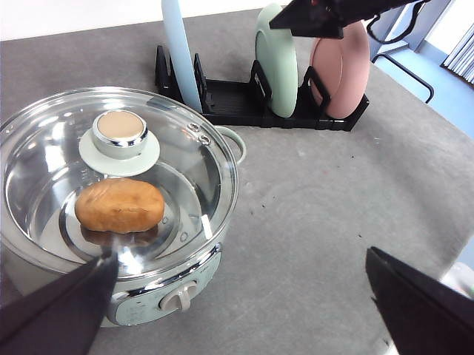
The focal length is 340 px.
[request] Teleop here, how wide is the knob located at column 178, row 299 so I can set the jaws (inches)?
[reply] roughly 1.4 in
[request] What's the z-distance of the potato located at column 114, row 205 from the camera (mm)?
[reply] roughly 361 mm
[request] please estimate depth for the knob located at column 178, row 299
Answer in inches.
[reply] roughly 12.6 in
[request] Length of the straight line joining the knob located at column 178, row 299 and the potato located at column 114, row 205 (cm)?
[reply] roughly 12.2 cm
